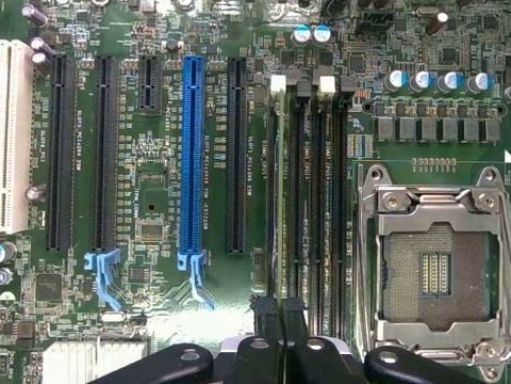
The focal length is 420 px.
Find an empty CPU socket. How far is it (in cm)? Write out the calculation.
Position in the image: (438, 268)
Edges: (435, 224), (435, 330)
Size in the image = 330 - 224 = 106 px
True size ≈ 5.0 cm
Distance from the camera = focal length * true size / size in the image = 420 * 5.0 / 106 = 19.8 cm
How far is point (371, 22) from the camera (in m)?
0.199
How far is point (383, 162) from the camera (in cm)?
20.4
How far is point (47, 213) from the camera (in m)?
0.192
